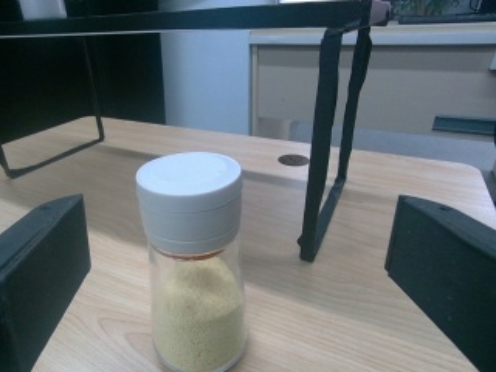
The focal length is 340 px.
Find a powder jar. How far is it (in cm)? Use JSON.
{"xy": [196, 264], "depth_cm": 21.5}
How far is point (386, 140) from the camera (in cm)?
175.5
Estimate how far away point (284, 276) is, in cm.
36.6
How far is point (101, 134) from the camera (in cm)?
83.8
